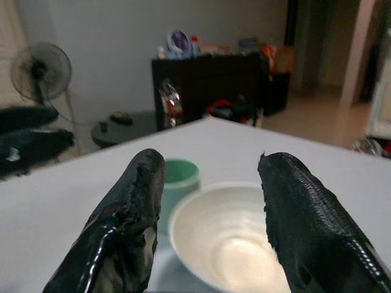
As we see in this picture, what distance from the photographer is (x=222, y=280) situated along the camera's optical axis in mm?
268

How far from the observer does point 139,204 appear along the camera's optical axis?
65 millimetres

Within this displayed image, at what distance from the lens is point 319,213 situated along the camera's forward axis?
0.060m

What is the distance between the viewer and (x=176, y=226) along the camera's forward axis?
287 mm

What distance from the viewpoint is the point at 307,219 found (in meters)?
0.062

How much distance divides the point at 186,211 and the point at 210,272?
74mm

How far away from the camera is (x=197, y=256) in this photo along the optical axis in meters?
0.284

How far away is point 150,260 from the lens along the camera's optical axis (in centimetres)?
7.1

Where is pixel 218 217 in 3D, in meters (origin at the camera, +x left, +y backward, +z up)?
(-0.030, -0.329, -0.098)

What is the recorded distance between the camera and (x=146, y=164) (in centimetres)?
8.2

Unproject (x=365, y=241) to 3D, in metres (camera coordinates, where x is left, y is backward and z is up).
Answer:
(-0.038, -0.055, -0.022)

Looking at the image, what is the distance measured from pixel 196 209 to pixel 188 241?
4.4cm

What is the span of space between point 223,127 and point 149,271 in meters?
0.767

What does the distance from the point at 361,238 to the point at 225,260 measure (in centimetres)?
26.5

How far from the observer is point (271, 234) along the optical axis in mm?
85

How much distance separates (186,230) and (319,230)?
259 mm

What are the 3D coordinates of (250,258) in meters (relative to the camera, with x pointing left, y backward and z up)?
(-0.065, -0.293, -0.136)

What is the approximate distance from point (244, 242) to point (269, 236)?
0.248 m
